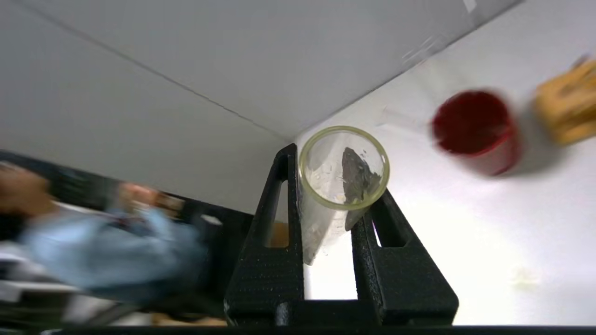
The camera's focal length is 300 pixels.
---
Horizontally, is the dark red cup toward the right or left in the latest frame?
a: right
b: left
a
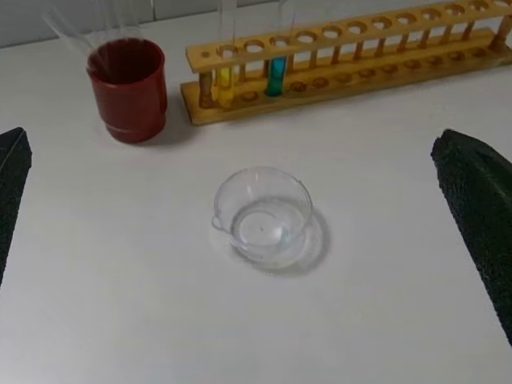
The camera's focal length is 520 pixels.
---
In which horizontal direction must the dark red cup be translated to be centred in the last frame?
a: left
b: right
b
